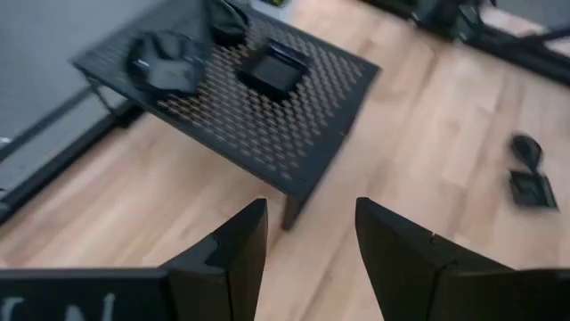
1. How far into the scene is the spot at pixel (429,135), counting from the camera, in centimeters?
49.8 centimeters.
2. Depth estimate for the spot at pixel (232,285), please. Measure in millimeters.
62 millimeters.
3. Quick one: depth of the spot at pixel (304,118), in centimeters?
32.5 centimeters.
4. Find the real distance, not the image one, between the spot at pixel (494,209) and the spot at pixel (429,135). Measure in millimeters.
151 millimeters.
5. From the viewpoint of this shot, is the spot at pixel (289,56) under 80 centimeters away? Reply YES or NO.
YES.
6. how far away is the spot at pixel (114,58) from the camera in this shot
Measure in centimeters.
34.8 centimeters.
